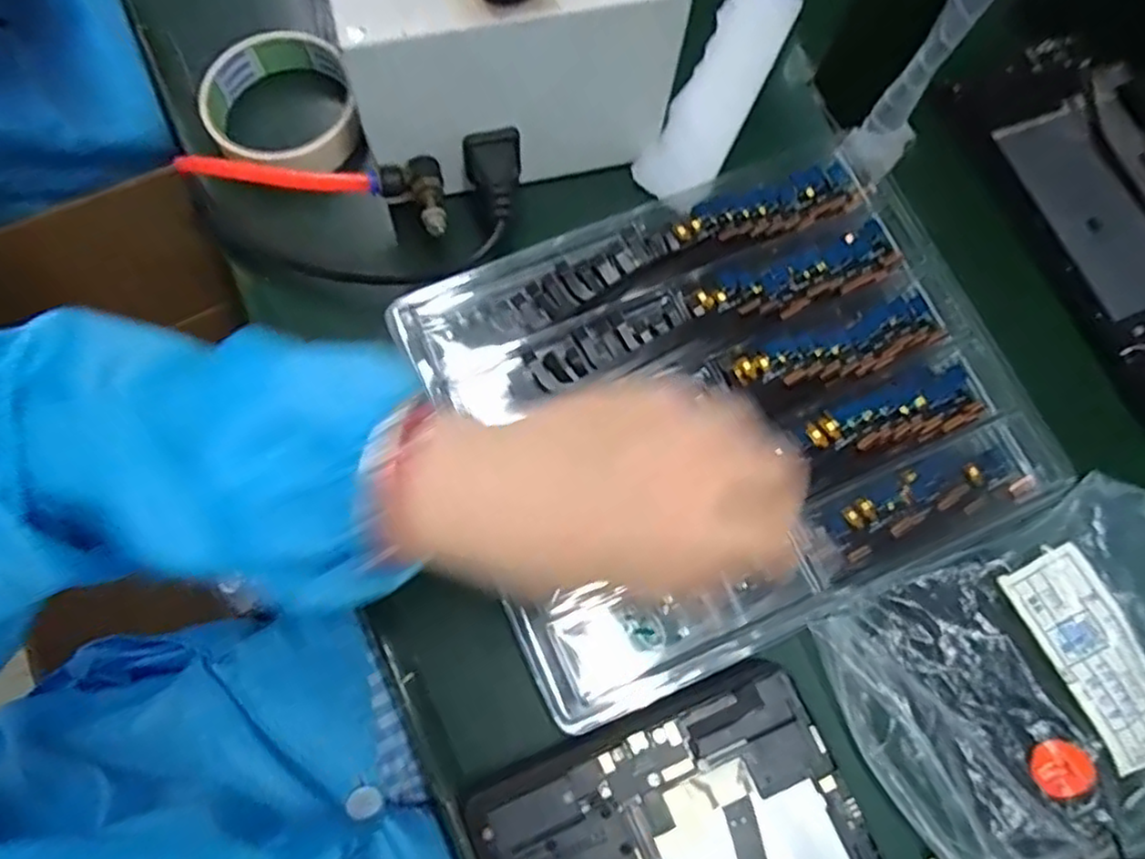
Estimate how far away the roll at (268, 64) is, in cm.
38.4
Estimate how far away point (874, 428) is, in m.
0.322
